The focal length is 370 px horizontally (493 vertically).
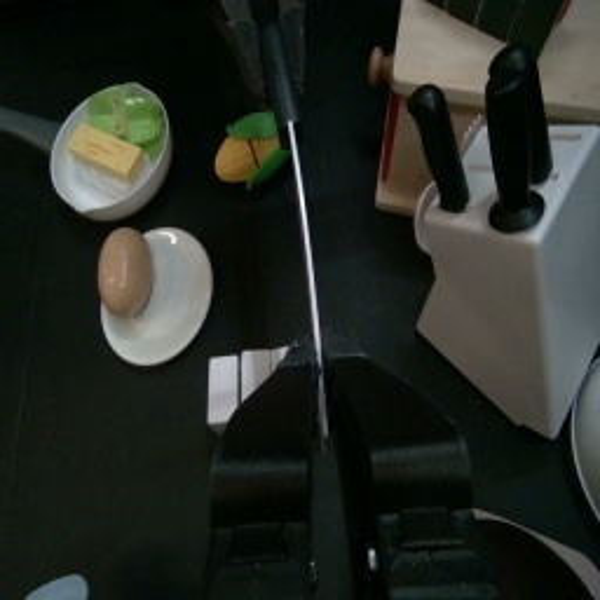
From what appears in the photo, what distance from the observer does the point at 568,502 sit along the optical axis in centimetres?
25.4

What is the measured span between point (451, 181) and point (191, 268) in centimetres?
24.1

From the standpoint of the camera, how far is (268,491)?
0.233 ft

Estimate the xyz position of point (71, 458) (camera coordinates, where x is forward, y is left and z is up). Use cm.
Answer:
(30.2, 18.9, -9.8)

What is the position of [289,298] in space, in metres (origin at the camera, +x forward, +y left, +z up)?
(0.336, 0.009, 0.002)

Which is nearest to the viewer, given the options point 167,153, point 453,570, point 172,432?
point 453,570

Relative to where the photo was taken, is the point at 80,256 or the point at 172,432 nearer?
the point at 172,432

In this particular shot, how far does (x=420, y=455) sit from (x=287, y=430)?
0.089 feet

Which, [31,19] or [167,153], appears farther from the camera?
[31,19]

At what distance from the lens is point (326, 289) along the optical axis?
1.085 ft

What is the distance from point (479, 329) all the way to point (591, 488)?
0.376 ft

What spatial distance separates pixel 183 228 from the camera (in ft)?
1.24

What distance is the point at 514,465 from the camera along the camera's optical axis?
0.26 metres

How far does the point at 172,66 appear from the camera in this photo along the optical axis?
476 mm

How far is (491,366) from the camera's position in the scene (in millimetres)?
258

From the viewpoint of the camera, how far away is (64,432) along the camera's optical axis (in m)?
0.31

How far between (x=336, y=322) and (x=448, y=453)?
24.6cm

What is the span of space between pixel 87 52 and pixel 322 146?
0.36 metres

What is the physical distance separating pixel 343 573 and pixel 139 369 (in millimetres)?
210

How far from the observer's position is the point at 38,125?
0.46 metres

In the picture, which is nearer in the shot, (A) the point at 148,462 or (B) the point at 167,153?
(A) the point at 148,462

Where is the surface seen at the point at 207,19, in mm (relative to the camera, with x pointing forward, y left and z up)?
(506, 127, 292)

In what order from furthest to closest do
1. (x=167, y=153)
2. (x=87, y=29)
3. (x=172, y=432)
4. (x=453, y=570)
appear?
1. (x=87, y=29)
2. (x=167, y=153)
3. (x=172, y=432)
4. (x=453, y=570)
